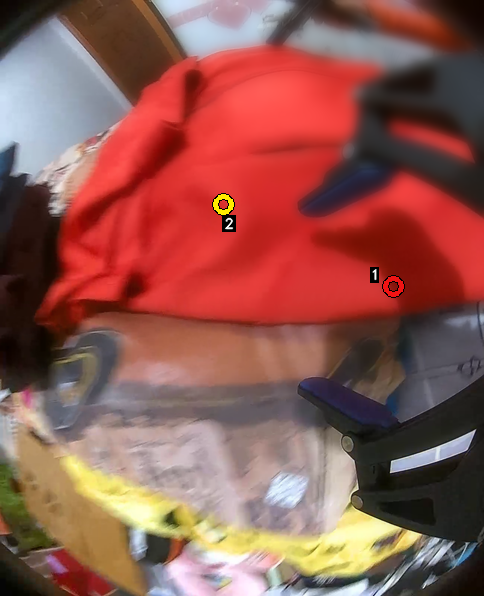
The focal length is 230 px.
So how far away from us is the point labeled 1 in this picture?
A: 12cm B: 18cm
A
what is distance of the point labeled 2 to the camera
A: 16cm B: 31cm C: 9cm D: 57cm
A
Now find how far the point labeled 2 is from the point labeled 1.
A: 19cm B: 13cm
B
